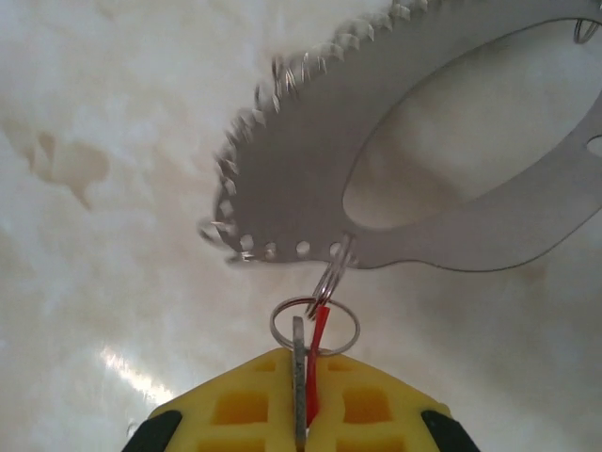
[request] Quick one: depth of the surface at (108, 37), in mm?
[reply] Its depth is about 178 millimetres.
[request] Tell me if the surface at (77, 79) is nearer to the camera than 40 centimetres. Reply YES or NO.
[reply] YES
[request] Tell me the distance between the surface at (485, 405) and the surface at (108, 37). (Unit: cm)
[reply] Looks like 24.5 centimetres.
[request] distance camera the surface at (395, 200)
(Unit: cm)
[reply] Its depth is about 16.8 centimetres.
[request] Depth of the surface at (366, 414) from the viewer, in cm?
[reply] 7.3 centimetres from the camera.
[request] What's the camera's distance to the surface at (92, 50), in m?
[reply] Close to 0.178 metres.
